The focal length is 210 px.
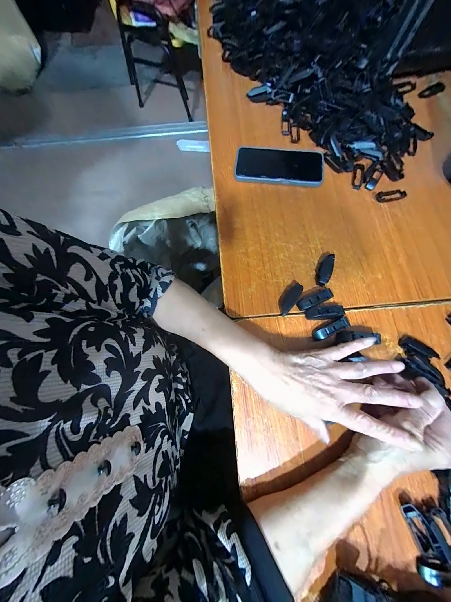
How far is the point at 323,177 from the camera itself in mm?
389

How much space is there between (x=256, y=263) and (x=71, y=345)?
0.898 feet

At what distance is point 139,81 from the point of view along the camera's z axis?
1.27 metres

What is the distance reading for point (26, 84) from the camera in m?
1.32

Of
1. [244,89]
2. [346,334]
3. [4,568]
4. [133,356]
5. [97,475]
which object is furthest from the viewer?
[244,89]

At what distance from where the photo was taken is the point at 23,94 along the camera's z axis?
4.517 ft

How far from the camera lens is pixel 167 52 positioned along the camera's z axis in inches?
41.95

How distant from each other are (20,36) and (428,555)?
242.0cm

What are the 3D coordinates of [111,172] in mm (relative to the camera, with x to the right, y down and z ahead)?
(-731, -827, 1354)

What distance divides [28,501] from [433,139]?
0.76 meters

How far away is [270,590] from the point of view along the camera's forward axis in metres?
0.20

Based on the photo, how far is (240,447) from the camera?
0.939 feet

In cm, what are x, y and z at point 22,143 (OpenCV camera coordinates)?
(-118.9, -91.7, 123.2)

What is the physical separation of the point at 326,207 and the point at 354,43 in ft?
1.05

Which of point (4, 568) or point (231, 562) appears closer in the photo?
point (4, 568)

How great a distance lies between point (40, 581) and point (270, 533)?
208 millimetres

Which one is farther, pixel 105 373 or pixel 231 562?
pixel 231 562

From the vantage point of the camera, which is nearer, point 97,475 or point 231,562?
point 97,475

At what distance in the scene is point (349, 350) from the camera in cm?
27.0

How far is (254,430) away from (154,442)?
13.4 centimetres

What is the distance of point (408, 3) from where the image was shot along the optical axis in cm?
35.4

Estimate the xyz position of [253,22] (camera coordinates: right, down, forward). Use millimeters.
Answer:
(65, -649, 491)

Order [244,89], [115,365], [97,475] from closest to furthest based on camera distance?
[97,475], [115,365], [244,89]
